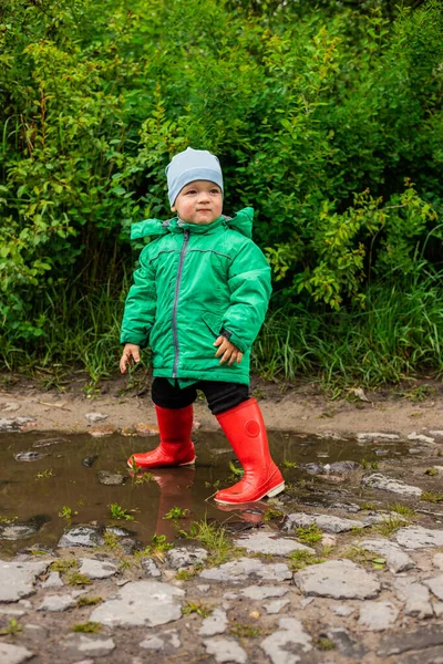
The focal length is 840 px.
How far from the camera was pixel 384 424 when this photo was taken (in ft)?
15.5

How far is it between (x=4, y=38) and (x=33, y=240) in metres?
1.34

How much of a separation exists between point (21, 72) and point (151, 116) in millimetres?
872

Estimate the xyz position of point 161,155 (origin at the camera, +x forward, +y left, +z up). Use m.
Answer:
(5.14, 0.37, 1.08)

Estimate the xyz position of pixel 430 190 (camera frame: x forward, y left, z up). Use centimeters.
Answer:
(586, -146, 99)

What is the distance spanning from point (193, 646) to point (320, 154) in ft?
11.4

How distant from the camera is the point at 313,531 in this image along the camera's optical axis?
312 centimetres

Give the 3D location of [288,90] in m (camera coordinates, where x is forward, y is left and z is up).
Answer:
(5.29, -0.42, 1.53)

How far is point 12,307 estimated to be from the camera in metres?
5.21

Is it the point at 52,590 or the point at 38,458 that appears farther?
the point at 38,458

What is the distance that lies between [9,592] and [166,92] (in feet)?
12.3

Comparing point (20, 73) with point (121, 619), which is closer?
point (121, 619)

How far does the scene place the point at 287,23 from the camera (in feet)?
22.0

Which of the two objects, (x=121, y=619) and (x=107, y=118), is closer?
(x=121, y=619)

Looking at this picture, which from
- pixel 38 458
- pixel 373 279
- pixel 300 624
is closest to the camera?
pixel 300 624

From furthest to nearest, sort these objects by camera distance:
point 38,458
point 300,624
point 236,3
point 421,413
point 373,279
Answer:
point 236,3
point 373,279
point 421,413
point 38,458
point 300,624

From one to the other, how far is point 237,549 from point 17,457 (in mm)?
1542

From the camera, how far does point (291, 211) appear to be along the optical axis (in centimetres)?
516

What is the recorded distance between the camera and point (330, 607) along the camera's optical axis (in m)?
2.50

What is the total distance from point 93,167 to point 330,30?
176cm

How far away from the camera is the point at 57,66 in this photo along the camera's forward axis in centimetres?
519

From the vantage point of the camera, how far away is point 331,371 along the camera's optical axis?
5.24m

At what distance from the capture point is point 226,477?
3855 millimetres
